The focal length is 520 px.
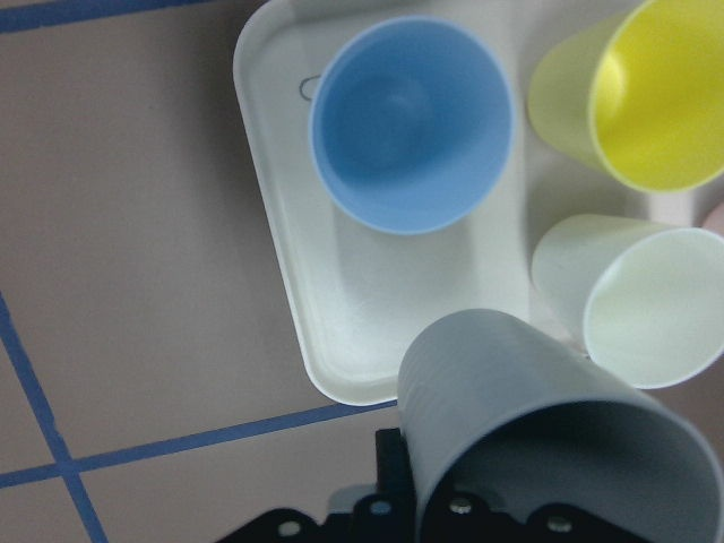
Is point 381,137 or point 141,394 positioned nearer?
point 381,137

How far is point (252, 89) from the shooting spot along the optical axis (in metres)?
0.269

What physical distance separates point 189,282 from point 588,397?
23.7 cm

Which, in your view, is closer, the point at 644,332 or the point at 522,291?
the point at 644,332

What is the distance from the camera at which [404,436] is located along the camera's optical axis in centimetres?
15.2

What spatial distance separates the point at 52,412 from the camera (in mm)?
318

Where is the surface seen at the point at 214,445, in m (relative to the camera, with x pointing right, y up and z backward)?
(-0.098, -0.111, -0.334)

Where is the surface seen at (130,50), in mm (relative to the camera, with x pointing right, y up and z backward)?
(-119, 111, -263)

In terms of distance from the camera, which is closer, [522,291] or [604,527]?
[604,527]

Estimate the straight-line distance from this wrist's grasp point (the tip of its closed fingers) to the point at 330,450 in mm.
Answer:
202

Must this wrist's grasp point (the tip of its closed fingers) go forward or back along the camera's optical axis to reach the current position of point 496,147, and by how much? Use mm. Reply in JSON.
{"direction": "forward", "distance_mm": 88}

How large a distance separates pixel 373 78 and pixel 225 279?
140 mm

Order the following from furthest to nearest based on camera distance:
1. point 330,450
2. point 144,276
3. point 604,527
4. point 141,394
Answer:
1. point 330,450
2. point 141,394
3. point 144,276
4. point 604,527

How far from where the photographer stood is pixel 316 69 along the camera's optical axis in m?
0.268

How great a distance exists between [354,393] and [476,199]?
0.148m

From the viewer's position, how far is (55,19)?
25.4 cm

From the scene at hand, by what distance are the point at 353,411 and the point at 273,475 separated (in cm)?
7.1

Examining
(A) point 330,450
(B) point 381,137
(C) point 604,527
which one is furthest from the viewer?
(A) point 330,450

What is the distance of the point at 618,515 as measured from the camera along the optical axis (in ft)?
0.482

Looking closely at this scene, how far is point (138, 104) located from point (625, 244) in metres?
0.250

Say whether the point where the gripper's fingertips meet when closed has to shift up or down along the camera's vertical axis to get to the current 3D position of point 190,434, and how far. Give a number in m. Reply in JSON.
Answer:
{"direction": "down", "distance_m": 0.045}

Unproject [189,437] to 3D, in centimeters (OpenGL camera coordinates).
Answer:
(-11.2, -10.5, -33.0)

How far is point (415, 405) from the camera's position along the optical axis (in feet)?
0.495

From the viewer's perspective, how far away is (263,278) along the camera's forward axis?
1.011ft

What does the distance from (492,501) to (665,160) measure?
18.6 centimetres

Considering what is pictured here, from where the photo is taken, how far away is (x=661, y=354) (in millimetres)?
271

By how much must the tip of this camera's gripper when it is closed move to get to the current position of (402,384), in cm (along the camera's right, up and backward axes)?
(0.0, 2.0, -1.9)
